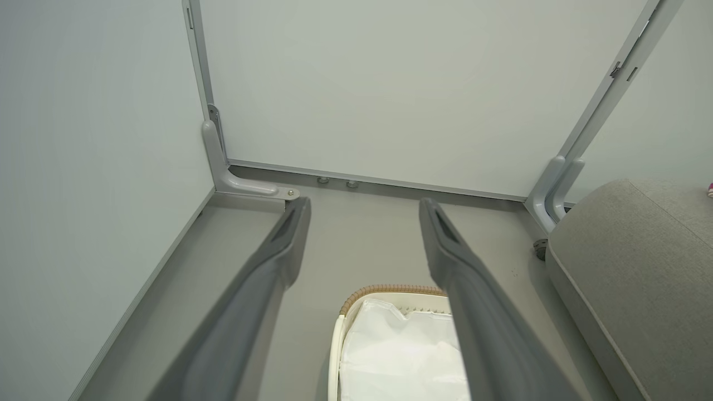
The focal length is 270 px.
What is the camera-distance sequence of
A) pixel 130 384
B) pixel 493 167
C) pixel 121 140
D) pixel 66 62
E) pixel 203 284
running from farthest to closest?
pixel 493 167
pixel 203 284
pixel 130 384
pixel 121 140
pixel 66 62

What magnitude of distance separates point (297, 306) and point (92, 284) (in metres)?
0.333

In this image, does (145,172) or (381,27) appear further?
(381,27)

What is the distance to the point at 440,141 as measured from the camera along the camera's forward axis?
0.747 meters

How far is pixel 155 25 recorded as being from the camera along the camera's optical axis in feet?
1.305

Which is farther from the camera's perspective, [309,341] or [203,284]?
[203,284]

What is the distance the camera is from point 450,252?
0.077m

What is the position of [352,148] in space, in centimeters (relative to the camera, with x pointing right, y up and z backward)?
(-1.1, 12.0, -76.1)

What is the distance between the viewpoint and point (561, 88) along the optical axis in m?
0.657

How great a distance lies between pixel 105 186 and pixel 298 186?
1.751 ft

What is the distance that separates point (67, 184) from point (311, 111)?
0.498 metres

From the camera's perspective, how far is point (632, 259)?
0.447 m

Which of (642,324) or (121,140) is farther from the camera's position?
(642,324)

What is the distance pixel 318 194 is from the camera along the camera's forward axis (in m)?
0.841

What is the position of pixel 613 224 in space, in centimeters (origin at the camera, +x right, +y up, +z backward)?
(48.3, -6.2, -49.3)

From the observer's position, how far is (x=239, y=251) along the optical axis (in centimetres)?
63.7

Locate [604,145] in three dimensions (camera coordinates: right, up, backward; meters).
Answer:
(0.709, 0.132, -0.752)

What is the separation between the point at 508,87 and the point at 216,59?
70.1 cm

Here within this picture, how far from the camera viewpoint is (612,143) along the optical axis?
2.453 feet

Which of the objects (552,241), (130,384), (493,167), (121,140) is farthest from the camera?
(493,167)

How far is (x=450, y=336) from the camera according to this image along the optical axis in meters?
0.483

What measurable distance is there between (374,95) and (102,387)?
759mm

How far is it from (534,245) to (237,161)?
89.3 centimetres
